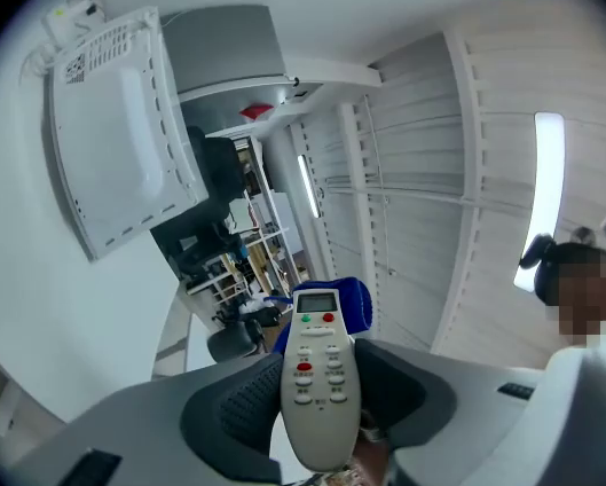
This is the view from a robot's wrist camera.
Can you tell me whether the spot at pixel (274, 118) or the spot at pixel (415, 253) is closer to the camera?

The closer one is the spot at pixel (415, 253).

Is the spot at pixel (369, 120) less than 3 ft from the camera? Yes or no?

No.

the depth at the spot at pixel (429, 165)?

Its depth is about 4.9 ft.

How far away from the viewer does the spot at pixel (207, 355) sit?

Estimated at 1.7 ft.

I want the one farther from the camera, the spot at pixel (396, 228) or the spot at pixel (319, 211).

The spot at pixel (319, 211) is further.

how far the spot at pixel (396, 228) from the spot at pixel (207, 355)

Just about 8.1 ft.

